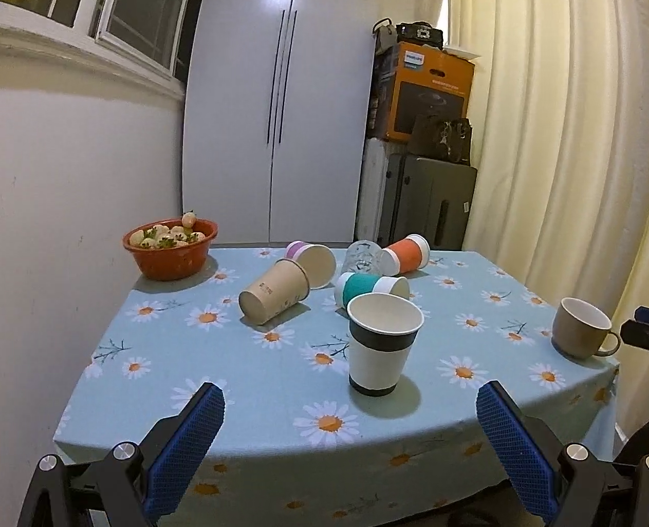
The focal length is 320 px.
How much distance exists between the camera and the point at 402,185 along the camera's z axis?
4.615 ft

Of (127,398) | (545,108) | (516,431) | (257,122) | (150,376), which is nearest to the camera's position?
(516,431)

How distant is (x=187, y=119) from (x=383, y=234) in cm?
122.7

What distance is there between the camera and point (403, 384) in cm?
32.5

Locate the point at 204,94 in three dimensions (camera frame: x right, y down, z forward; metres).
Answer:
(-0.649, -0.913, 1.440)

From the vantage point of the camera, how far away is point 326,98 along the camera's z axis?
157.5 cm

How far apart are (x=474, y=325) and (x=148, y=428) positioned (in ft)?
1.519

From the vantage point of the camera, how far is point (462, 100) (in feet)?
4.593

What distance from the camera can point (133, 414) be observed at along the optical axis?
247 millimetres

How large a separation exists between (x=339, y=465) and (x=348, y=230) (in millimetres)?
1708

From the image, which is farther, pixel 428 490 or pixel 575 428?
pixel 575 428

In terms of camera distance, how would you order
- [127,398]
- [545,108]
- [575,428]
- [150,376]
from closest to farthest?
[127,398] < [150,376] < [575,428] < [545,108]

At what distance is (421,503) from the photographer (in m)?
0.341

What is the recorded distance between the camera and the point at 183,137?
4.961 feet

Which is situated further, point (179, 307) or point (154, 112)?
point (154, 112)

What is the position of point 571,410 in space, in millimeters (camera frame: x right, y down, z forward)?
(363, 209, 326)

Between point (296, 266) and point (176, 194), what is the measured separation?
1.439m

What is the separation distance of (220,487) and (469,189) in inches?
58.70

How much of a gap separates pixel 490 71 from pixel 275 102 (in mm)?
1117

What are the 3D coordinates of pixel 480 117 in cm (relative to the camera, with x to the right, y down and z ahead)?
(74.7, -74.9, 132.6)

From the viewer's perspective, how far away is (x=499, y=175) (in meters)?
1.250

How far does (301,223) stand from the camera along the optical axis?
183.4cm

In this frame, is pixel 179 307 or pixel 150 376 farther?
pixel 179 307
